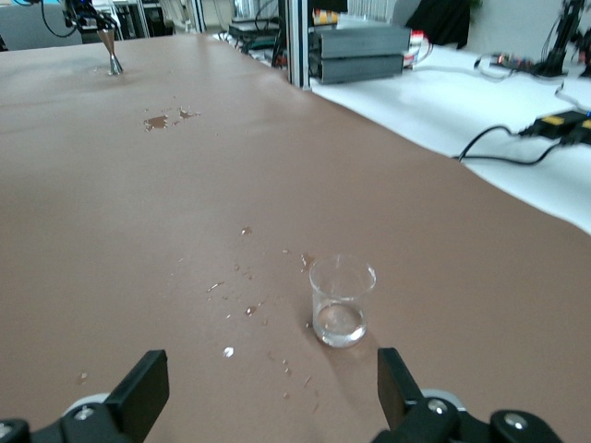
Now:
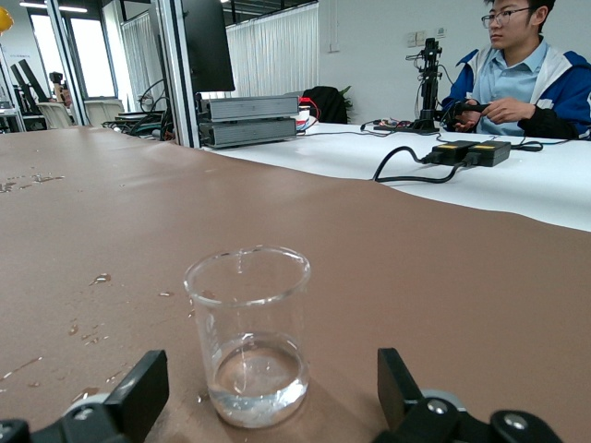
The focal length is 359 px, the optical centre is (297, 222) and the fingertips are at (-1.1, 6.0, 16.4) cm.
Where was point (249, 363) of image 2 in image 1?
[335, 313]
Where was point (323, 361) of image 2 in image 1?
[376, 319]
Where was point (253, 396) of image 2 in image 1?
[335, 333]
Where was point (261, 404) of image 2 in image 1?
[339, 337]
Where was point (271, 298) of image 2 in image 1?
[353, 298]
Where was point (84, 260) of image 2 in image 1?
[232, 212]
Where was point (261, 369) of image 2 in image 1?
[341, 318]
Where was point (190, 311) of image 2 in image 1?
[302, 268]
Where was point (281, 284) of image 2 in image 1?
[359, 286]
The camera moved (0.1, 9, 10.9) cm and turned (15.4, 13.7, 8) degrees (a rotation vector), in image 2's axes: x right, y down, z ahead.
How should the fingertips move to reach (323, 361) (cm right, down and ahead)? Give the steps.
Same point in image 1: (376, 319)
Lens distortion: small
Without the rotation = (376, 319) rotated by (-15.4, -13.7, -8) degrees = (313, 421)
Shift in y = 421 − 361 = 60 px
Pixels from centre = 421 − 222 = 199 px
Depth = (focal length × move down − pixels from centre × move ahead) / shift = (359 × 9 − 199 × 10.9) / 60 = (3231 − 2169.1) / 60 = 1061.9 / 60 = 17.7 cm
Right of the camera = (x − centre x) × depth / focal length = (323 − 297) × 17.7 / 359 = 1.3 cm
Down from the camera = (y − centre y) × depth / focal length = (361 − 222) × 17.7 / 359 = 6.9 cm
Offset = (right, down, depth) − fingertips = (1.3, 6.9, 17.7) − (-1.1, 6.0, 16.4) = (2.4, 0.9, 1.3) cm
If I closed now, would that point be between the fingertips? maybe
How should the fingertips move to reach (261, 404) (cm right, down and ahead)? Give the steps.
Same point in image 1: (339, 337)
Lens distortion: small
Without the rotation = (339, 337) rotated by (-15.4, -13.7, -8) degrees = (277, 454)
Shift in y = 454 − 404 = 50 px
Pixels from centre = 454 − 222 = 232 px
Depth = (focal length × move down − pixels from centre × move ahead) / shift = (359 × 9 − 232 × 10.9) / 50 = (3231 − 2528.8) / 50 = 702.2 / 50 = 14.0 cm
Right of the camera = (x − centre x) × depth / focal length = (261 − 297) × 14.0 / 359 = -1.4 cm
Down from the camera = (y − centre y) × depth / focal length = (404 − 222) × 14.0 / 359 = 7.1 cm
Offset = (right, down, depth) − fingertips = (-1.4, 7.1, 14.0) − (-1.1, 6.0, 16.4) = (-0.3, 1.1, -2.4) cm
If I closed now, would that point be between the fingertips? yes
